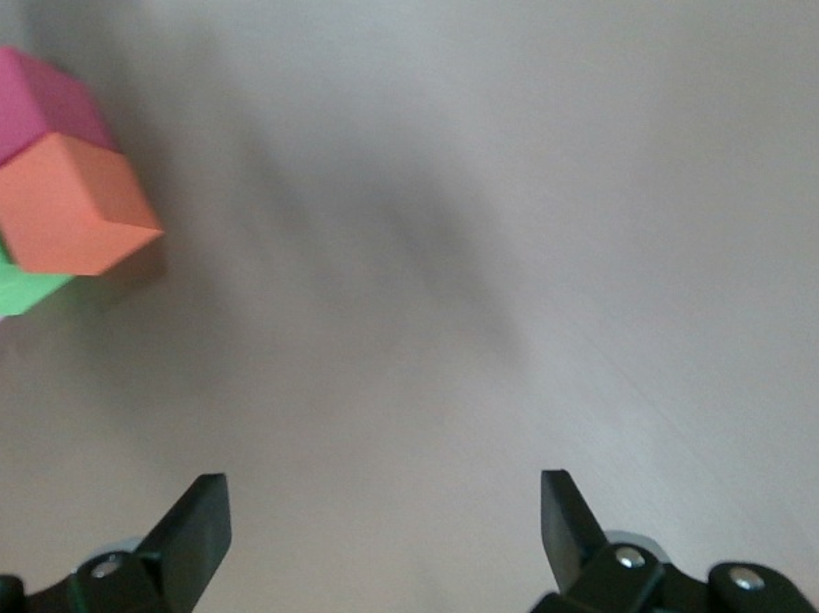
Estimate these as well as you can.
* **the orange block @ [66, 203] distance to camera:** 302 mm
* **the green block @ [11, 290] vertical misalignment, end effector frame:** up 37 mm
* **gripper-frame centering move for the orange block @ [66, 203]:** left 192 mm, then up 91 mm
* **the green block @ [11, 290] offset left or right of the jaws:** left 249 mm
